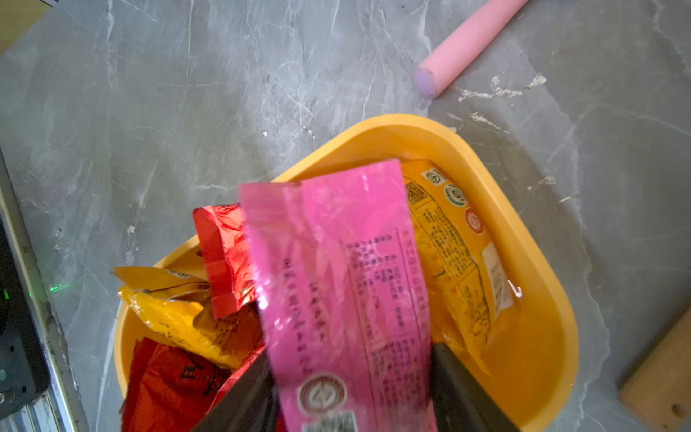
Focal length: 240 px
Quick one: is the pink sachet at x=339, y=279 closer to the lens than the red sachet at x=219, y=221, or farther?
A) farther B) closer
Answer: B
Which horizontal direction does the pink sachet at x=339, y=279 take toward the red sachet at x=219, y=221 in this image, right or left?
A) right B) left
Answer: B
